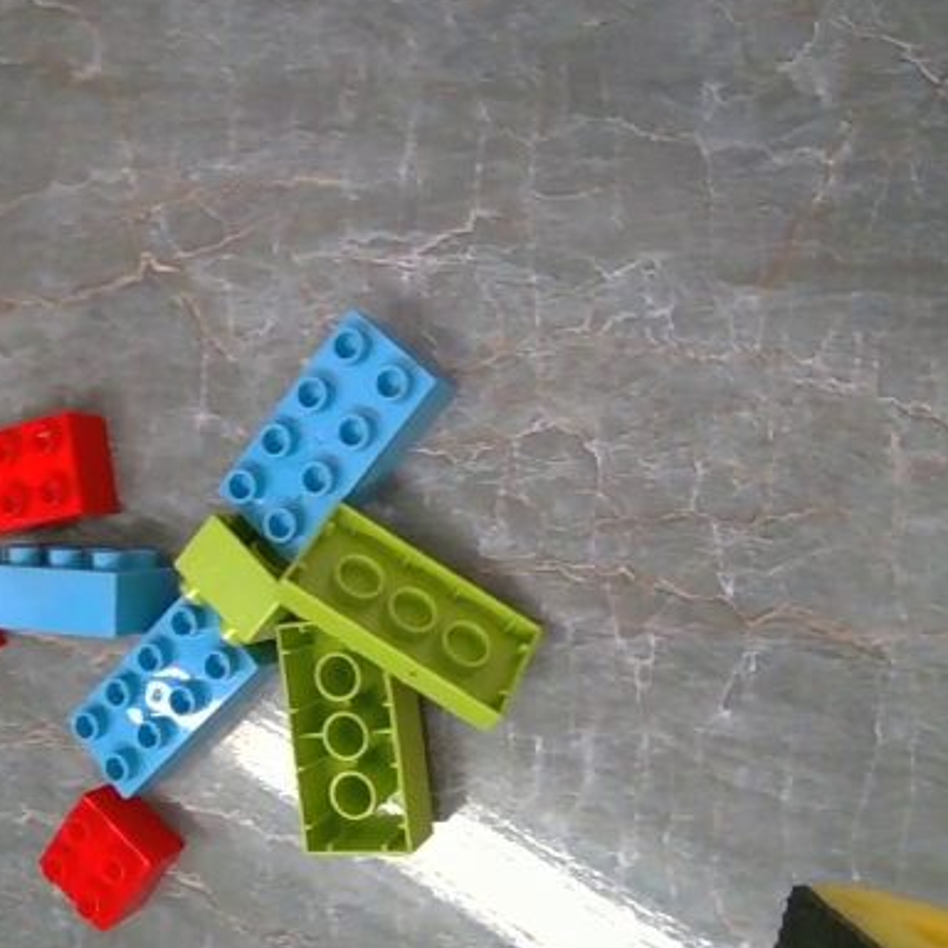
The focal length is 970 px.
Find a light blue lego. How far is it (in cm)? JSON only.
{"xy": [364, 401], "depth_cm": 25.5}
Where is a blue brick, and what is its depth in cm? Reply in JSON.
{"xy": [18, 588], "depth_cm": 28.8}
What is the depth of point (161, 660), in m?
0.28
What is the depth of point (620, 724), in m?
0.25
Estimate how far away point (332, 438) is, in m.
0.26
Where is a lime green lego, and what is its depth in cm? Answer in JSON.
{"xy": [351, 712], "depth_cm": 25.6}
